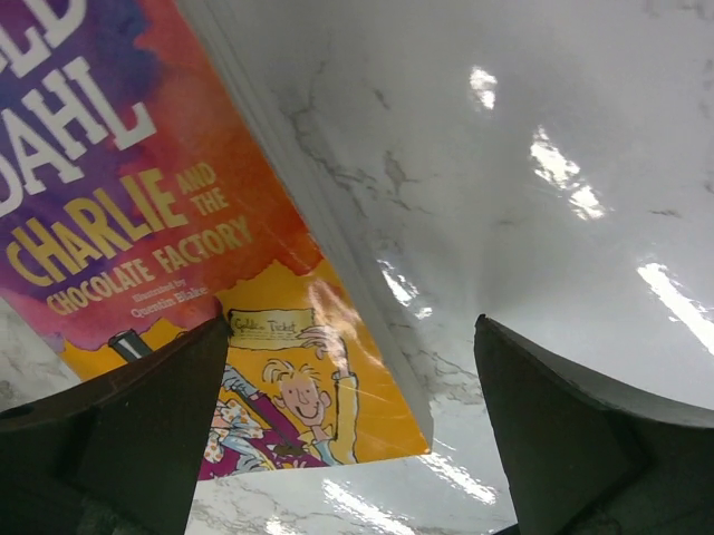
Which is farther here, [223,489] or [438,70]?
[223,489]

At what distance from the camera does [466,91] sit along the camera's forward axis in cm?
12.3

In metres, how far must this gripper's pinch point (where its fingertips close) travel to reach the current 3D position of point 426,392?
0.054

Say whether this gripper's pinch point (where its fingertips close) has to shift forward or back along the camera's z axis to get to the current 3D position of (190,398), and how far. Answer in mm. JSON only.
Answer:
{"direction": "back", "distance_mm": 32}

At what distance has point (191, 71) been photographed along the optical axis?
10.5cm

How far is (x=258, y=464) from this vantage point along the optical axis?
0.620ft

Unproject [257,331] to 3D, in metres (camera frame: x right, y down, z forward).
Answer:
(-0.033, 0.021, 0.146)

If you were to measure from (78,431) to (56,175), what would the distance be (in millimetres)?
89

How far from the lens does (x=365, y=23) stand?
0.385 ft

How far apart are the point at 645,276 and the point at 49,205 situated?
193 mm

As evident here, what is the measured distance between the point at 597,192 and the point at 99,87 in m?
0.142

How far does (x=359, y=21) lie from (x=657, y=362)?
15.7cm

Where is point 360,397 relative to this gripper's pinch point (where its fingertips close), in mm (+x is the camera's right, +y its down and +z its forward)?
(4, 24, 3)

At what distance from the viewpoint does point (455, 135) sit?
129 millimetres

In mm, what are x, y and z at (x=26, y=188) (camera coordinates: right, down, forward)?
(-100, -24, 132)

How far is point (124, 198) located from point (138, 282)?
3.0 cm

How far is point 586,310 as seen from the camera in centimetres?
15.3

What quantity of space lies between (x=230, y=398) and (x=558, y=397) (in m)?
0.123

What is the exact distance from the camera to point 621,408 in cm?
7.3

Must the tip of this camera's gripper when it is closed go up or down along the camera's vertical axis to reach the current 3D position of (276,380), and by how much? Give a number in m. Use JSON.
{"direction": "down", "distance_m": 0.020}

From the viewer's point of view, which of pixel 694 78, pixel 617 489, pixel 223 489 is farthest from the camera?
pixel 223 489

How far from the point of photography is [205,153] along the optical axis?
115 mm

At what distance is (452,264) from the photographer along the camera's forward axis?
0.493 feet

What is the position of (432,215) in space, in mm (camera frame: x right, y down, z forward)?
(25, -17, 142)

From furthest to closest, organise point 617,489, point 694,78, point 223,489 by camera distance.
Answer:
point 223,489, point 694,78, point 617,489

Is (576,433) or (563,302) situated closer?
(576,433)
